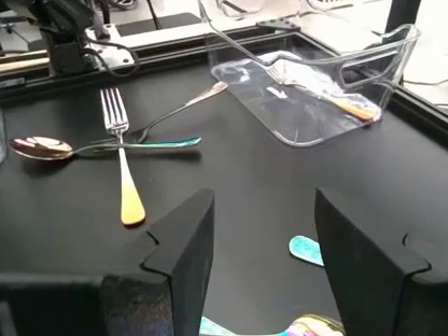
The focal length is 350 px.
Fingertips to the copper spoon at <42, 148>: how far? Use a full sentence.
Answer:
The distance separating the copper spoon at <42, 148> from the fingertips is 0.332 m.
The gripper tips — how far from the orange-handled fork at <122, 153>? Use a full sentence.
Answer:
From the fingertips, the distance to the orange-handled fork at <122, 153> comes to 0.301 m.
